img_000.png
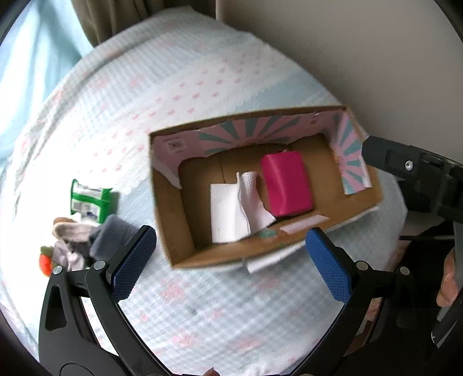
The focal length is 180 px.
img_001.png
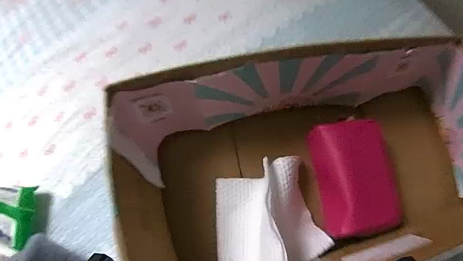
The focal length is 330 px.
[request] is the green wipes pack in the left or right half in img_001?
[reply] Left
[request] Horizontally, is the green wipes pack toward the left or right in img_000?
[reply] Left
